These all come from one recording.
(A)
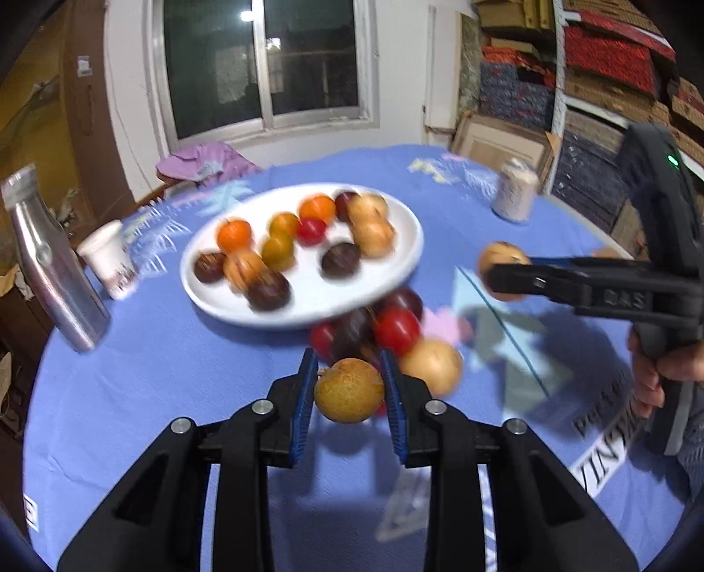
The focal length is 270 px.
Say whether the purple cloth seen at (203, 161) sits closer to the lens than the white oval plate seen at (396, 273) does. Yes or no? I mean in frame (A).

No

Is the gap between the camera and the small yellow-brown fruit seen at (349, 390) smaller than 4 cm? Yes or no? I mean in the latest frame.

No

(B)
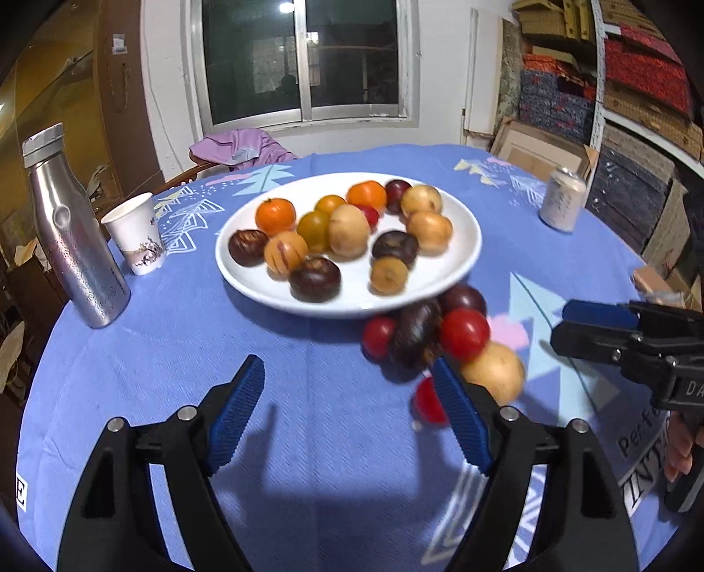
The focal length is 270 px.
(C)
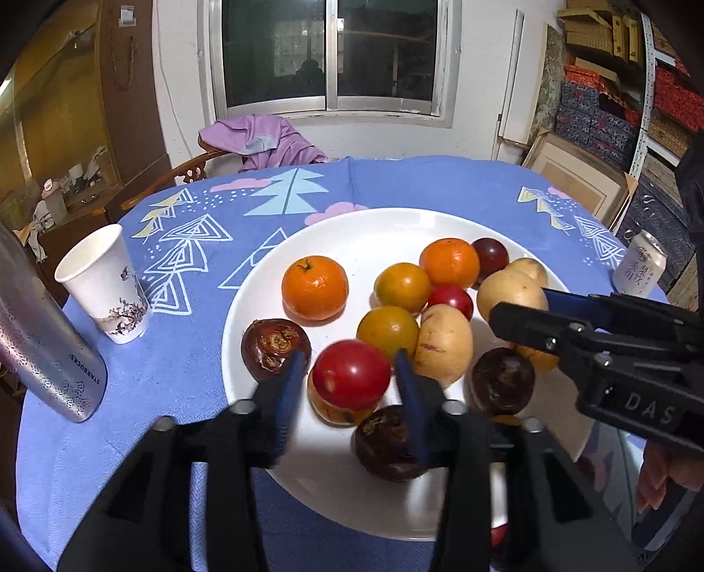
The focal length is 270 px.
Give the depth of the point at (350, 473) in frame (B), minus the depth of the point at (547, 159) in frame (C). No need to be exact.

-87 cm

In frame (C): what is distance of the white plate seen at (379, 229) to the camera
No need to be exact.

24 cm

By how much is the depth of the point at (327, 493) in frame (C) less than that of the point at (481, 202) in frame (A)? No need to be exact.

31 cm

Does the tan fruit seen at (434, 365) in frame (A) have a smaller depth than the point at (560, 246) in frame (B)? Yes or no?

Yes

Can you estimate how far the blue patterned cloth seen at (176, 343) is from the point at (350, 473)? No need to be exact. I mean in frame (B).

17 cm

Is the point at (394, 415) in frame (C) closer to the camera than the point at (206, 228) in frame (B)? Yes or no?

Yes

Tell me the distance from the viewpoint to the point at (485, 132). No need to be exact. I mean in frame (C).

112 cm

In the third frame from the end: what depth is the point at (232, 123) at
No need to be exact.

116 cm

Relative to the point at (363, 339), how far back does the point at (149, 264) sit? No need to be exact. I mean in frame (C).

10 cm

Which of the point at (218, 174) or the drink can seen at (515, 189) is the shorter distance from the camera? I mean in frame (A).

The drink can seen at (515, 189)

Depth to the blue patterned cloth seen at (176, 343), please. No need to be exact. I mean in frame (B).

19 cm

